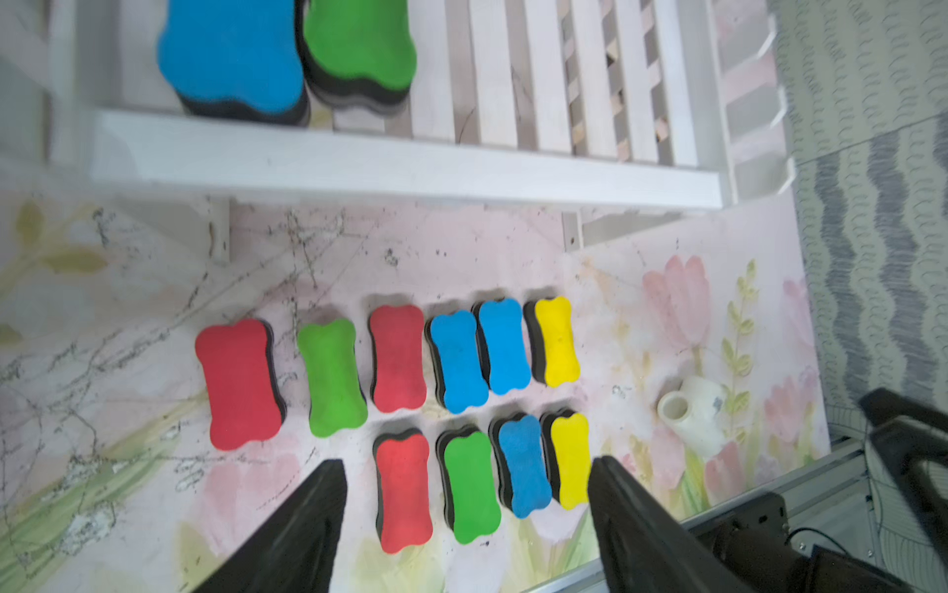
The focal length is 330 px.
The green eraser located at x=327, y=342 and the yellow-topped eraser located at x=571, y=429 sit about 0.21 meters from each other.
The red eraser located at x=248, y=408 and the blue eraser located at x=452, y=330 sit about 0.14 meters from each other.
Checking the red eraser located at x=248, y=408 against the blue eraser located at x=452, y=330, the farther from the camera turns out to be the blue eraser.
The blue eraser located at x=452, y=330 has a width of 0.03 meters.
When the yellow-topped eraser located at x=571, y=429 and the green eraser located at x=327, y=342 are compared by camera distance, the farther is the yellow-topped eraser.
